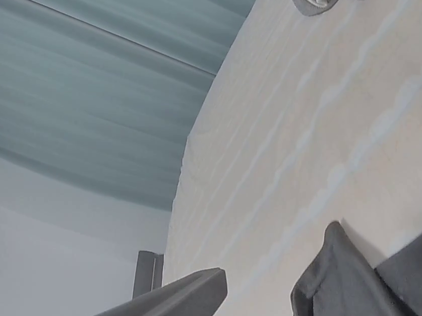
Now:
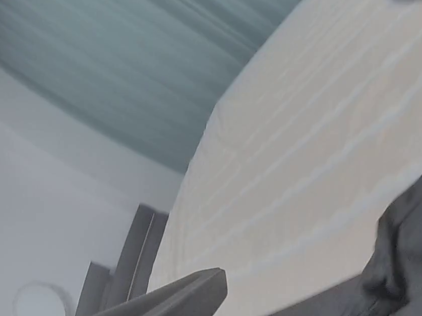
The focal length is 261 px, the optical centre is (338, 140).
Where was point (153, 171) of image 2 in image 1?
[146, 215]
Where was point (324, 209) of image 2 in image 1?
[262, 243]
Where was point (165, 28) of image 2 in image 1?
[125, 75]
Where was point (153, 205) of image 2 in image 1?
[151, 250]
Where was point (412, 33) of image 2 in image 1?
[319, 49]
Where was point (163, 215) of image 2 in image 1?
[161, 257]
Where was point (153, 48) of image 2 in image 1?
[118, 96]
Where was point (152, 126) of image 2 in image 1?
[135, 171]
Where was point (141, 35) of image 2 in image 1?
[104, 86]
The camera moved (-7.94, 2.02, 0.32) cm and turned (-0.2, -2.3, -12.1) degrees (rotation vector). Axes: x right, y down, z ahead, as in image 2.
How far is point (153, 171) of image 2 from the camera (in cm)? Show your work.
In image 1: (146, 215)
Lens distortion: too large to triangulate
Depth ≈ 209.1 cm
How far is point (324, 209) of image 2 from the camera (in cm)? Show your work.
In image 1: (262, 243)
Lens distortion: too large to triangulate
Depth ≈ 27.2 cm
